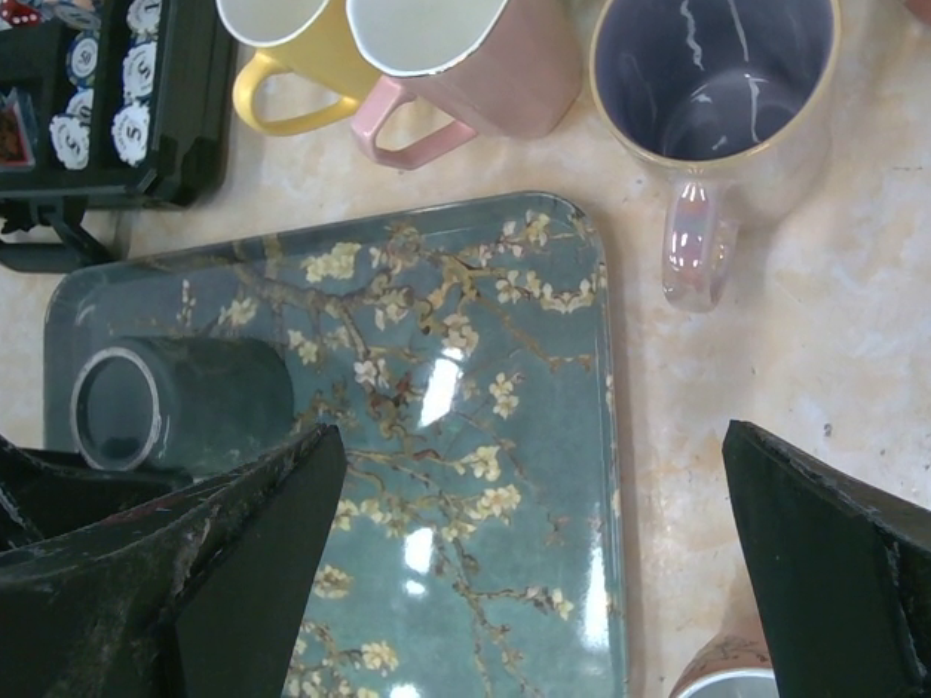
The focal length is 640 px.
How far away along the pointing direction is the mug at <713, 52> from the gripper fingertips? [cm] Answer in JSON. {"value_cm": 21.6}
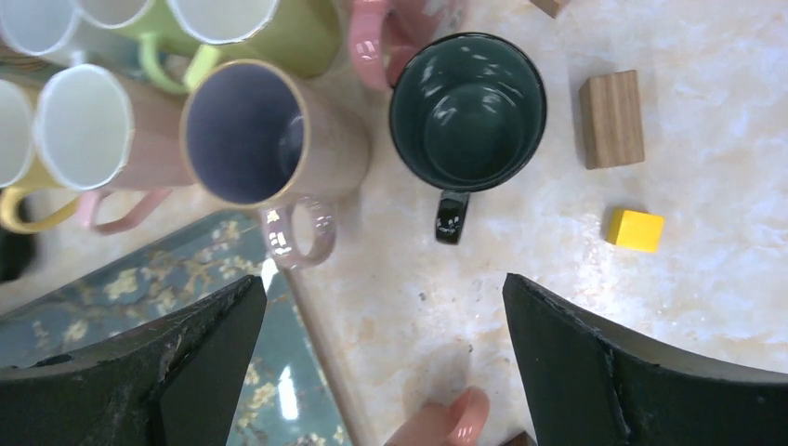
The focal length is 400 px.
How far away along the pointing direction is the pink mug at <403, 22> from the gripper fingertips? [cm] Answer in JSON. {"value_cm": 17.1}
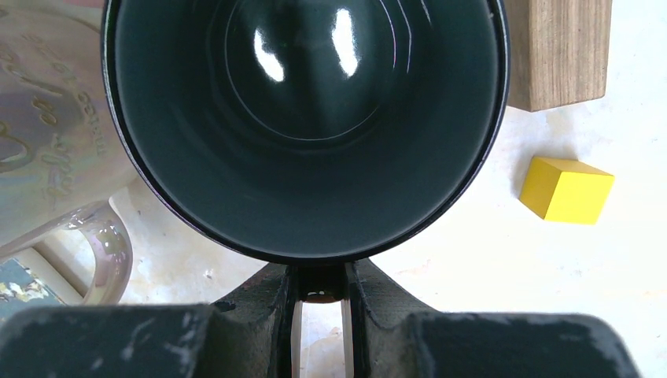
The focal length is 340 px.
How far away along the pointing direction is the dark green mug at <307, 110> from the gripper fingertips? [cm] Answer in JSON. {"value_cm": 2.8}
